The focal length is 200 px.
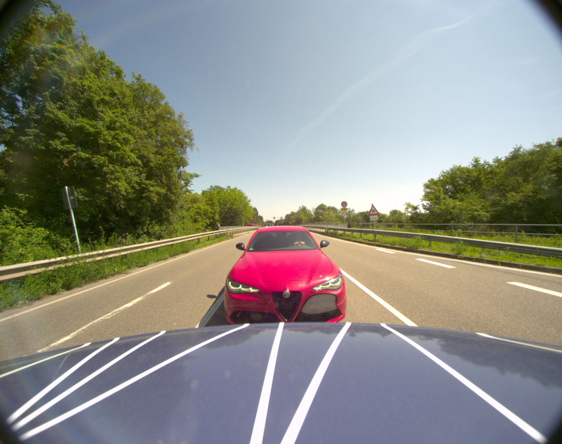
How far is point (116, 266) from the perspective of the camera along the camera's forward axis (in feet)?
21.7

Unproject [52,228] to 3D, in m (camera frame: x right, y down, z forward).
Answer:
(-9.47, 0.18, 8.13)

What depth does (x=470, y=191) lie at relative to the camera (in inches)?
942

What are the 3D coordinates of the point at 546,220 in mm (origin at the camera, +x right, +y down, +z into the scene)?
(22455, -330, 16787)

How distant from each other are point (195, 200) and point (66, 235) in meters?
52.2

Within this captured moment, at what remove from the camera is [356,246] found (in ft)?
42.6

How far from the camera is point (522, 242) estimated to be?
1164 cm

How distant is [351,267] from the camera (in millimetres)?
7022

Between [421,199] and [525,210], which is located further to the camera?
[421,199]

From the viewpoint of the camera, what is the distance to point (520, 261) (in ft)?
21.3

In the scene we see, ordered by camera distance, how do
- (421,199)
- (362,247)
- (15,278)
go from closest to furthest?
(15,278)
(362,247)
(421,199)

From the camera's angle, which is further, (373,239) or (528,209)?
(528,209)

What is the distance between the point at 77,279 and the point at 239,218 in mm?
61708

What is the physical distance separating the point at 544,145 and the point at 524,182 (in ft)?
36.6

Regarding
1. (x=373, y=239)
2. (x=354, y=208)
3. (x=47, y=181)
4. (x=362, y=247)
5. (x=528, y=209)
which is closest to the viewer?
(x=47, y=181)

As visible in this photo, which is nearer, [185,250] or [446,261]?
[446,261]

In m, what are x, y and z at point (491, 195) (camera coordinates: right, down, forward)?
(21.00, -2.84, 19.76)

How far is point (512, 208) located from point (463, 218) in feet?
11.8

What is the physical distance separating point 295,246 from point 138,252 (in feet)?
22.6

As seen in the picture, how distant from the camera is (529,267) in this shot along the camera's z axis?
5915 millimetres

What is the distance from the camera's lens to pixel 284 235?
14.8ft

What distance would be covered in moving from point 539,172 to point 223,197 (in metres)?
60.7

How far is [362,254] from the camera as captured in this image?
9651mm
